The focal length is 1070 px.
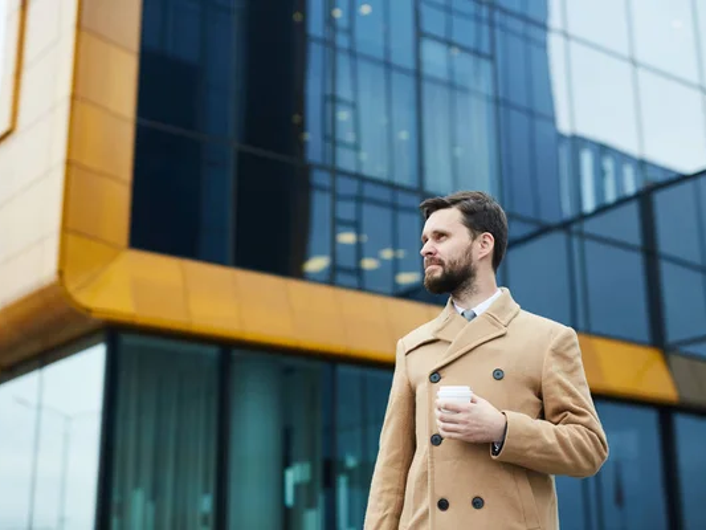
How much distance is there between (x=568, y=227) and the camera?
57.9ft

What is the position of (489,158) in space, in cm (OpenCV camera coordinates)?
(214, -168, 1682)

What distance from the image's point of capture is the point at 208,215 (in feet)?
42.9

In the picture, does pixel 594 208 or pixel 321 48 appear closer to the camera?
pixel 321 48

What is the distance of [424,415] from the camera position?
3523 millimetres

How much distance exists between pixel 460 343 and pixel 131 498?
9.22 m

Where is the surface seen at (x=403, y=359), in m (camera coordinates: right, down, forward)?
(0.18, 0.33, 3.76)

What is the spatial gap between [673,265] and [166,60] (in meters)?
9.84

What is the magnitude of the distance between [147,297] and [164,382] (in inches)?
48.3

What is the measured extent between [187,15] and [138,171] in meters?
2.33

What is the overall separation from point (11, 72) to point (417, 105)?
5821mm

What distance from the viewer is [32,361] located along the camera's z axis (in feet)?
42.8

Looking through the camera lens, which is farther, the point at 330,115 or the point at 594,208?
the point at 594,208

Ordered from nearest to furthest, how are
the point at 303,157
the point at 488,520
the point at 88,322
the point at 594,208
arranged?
the point at 488,520, the point at 88,322, the point at 303,157, the point at 594,208

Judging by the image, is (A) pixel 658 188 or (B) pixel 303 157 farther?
(A) pixel 658 188

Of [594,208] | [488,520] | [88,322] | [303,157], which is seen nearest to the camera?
[488,520]

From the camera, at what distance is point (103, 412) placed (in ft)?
39.3

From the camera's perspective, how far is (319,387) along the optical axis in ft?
44.9

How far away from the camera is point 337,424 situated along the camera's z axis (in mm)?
13727

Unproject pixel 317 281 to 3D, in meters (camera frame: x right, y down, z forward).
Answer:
(-0.46, 0.21, 13.75)

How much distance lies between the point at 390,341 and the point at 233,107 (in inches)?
143

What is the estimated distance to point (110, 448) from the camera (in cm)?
1191

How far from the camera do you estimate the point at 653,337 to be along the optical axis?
712 inches
